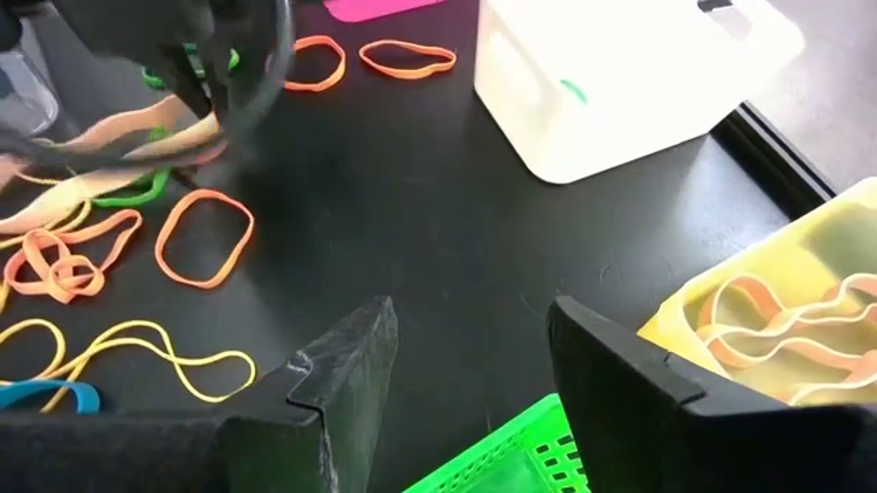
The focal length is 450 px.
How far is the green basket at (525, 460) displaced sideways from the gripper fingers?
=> 3.4cm right.
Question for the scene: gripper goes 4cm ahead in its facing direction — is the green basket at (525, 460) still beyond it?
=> Yes.
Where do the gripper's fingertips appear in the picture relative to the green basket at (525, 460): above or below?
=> Above.
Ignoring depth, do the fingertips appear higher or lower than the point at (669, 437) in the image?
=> Higher.
